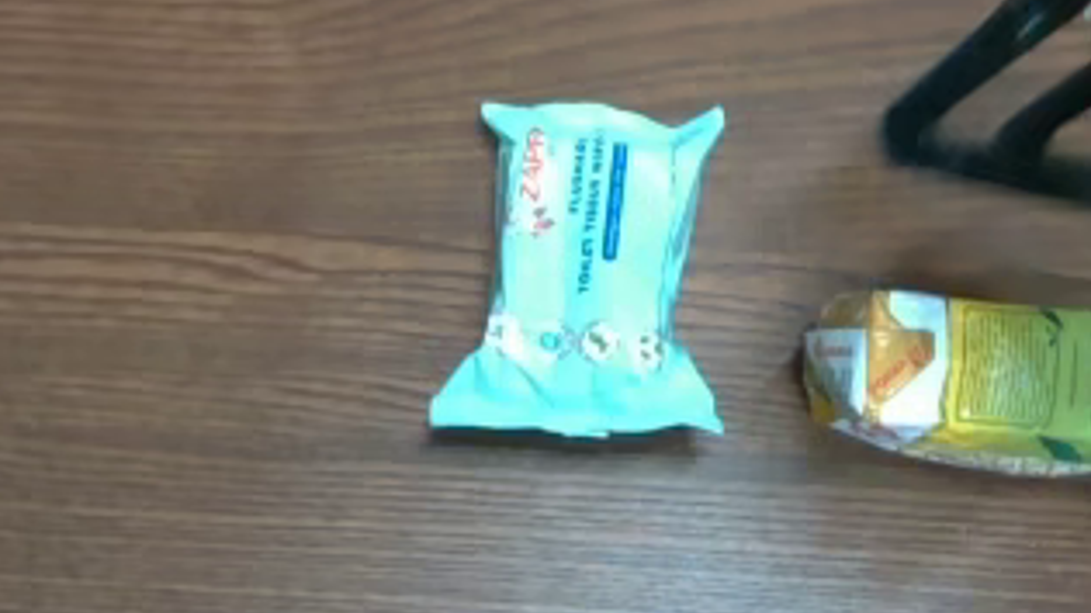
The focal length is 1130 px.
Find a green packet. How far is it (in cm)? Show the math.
Location: (1006, 386)
Edges: (1042, 471), (1052, 309)
Apparent size = √((1052 − 1042)² + (471 − 309)²) = 162 px
True size ≈ 4.6 cm
Distance from the camera = focal length × true size ÷ apparent size = 1130 × 4.6 ÷ 162 = 32.1 cm
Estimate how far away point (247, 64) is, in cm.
41.2
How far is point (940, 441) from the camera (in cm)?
31.7
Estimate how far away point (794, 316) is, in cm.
37.9
